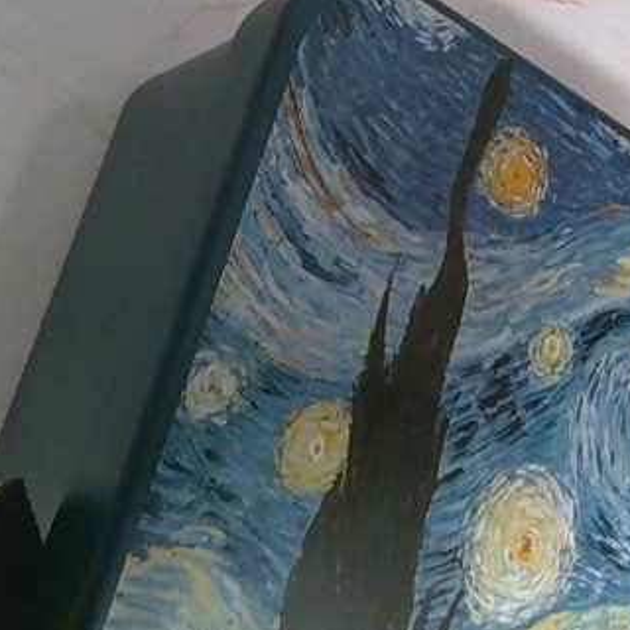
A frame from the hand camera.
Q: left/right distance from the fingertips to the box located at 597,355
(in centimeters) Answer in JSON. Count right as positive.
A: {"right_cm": 2.9}
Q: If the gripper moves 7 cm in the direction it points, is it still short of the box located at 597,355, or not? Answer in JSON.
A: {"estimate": false}
